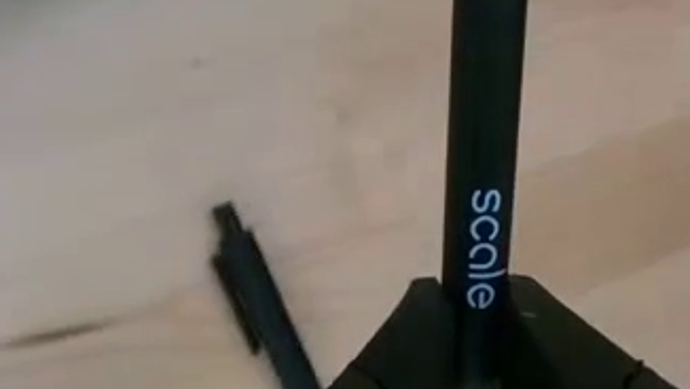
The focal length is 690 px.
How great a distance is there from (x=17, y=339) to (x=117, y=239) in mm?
34

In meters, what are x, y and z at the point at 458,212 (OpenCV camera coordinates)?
(0.016, 0.002, 0.093)

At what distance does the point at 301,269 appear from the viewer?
0.672 ft

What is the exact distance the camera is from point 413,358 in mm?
74

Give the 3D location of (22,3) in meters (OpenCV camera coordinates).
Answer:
(-0.087, -0.052, 0.189)

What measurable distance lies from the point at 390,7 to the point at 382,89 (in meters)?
0.028

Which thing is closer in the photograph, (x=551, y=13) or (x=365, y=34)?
(x=365, y=34)

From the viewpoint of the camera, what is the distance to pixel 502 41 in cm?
8.6

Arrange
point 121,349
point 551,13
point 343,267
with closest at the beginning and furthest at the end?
point 121,349
point 343,267
point 551,13

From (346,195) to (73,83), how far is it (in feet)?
0.273

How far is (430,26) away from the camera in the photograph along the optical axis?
0.746ft

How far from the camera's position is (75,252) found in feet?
0.610

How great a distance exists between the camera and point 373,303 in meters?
0.211

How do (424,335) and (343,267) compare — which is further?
(343,267)

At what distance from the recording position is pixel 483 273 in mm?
92

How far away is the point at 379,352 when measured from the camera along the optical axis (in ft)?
0.250

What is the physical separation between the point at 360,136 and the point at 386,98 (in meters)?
0.016

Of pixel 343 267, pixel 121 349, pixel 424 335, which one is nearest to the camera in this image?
pixel 424 335

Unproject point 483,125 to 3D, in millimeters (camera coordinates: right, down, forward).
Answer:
(18, -9, 89)

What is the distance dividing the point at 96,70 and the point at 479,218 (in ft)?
0.454

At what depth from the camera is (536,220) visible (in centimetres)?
23.2

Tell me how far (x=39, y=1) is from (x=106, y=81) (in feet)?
0.090
